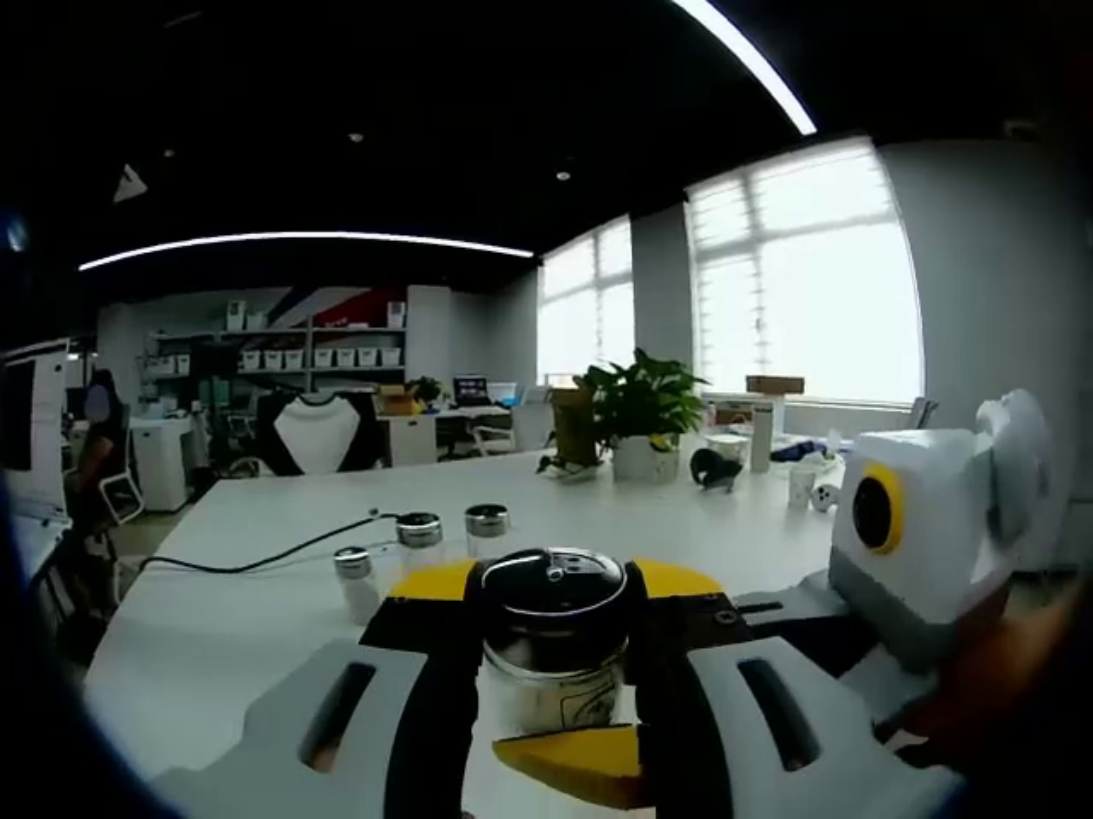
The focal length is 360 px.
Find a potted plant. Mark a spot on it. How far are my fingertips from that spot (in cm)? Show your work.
Where the fingertips would meet: at (550, 545), depth ≈ 12.4 cm
Potted plant: at (646, 405), depth ≈ 94.5 cm
Ahead = object depth - fingertip depth = 94.5 - 12.4 = 82.1 cm
Right of the fingertips ≈ 23.9 cm
Down from the fingertips ≈ -5.4 cm
Total distance = sqrt(ahead^2 + right^2 + down^2) = sqrt(82.1^2 + 23.9^2 + (-5.4)^2) = 85.7 cm
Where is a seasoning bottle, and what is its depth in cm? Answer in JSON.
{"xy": [350, 562], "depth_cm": 31.7}
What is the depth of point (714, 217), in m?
2.354
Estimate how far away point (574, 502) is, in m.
0.805
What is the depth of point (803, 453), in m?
1.033
